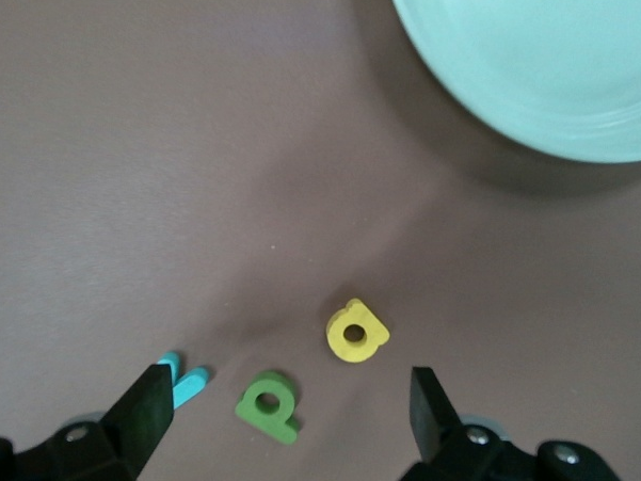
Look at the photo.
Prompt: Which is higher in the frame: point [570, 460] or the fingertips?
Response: the fingertips

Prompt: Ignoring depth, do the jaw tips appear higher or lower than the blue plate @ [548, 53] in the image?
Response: lower

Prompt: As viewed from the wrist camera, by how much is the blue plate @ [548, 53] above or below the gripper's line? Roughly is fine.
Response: up: 134 mm

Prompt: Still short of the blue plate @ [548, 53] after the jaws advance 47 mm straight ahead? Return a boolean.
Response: false

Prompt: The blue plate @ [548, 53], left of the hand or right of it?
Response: right

